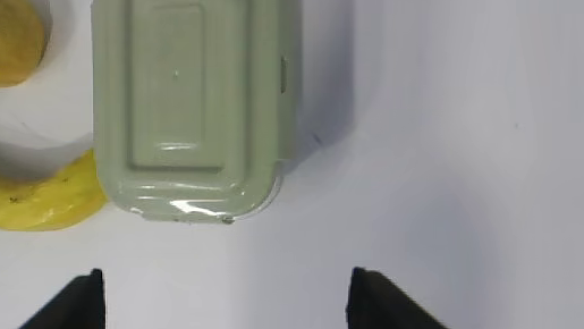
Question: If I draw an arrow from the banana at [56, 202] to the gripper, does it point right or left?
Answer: Right.

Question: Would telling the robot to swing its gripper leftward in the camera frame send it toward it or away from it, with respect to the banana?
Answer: Toward it.

